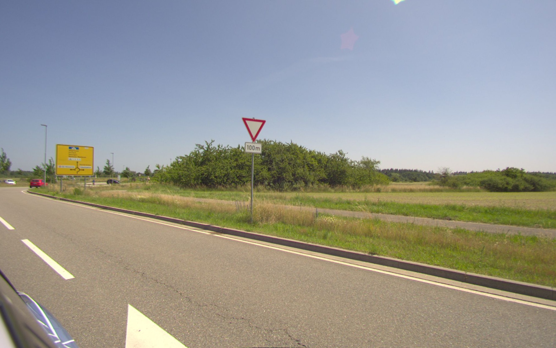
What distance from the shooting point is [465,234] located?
8.24m

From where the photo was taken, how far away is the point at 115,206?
15873 millimetres

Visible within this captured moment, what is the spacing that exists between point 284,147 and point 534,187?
54985 millimetres

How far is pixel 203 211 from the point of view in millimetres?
12525

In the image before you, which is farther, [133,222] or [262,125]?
[133,222]

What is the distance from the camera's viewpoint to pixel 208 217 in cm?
1065

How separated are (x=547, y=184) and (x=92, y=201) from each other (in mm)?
82596

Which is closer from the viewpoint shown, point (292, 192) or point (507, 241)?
point (507, 241)

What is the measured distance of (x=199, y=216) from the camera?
36.3ft

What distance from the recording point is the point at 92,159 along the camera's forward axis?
30.6 meters

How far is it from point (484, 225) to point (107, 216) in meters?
14.8

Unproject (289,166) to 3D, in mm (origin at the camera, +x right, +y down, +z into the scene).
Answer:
(2571, -1015, 46245)

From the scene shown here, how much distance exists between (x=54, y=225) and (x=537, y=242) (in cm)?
1411

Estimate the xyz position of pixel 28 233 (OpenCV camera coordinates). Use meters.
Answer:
(-6.79, 1.63, 8.00)

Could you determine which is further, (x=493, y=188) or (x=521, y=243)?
(x=493, y=188)

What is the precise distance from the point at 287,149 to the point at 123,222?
126 feet

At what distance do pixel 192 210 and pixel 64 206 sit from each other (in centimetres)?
999

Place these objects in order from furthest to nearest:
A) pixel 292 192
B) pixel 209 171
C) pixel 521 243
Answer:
pixel 292 192, pixel 209 171, pixel 521 243

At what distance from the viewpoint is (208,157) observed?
4209cm

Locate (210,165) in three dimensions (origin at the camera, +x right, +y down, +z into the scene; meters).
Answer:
(-9.38, -1.08, 42.78)

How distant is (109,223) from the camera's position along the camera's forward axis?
34.1 ft

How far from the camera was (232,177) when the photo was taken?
41.2 m

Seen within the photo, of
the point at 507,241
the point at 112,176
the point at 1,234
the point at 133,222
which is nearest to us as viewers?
the point at 507,241
